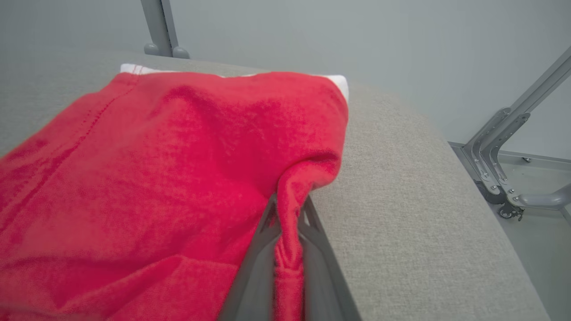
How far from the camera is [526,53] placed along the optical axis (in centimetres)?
51.5

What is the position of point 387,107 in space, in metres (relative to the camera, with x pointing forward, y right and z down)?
(0.275, 0.128, -0.089)

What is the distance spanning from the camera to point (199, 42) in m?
0.55

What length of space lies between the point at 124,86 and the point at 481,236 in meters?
0.28

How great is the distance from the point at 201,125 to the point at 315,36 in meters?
0.54

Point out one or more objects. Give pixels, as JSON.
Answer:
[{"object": "floor", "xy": [535, 187]}]

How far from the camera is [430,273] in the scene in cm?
14.4

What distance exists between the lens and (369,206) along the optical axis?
0.554ft

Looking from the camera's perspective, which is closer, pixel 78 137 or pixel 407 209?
pixel 78 137

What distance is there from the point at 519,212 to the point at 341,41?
0.73m

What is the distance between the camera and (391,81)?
0.61 meters

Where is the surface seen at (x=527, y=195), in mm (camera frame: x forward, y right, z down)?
(628, 727, 50)

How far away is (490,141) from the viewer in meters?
0.71

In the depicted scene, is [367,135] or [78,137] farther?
[367,135]

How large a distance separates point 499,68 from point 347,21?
43.3 centimetres

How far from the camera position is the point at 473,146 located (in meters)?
0.73

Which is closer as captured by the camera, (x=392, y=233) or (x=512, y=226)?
(x=392, y=233)

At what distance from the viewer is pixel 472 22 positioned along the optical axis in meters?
0.48
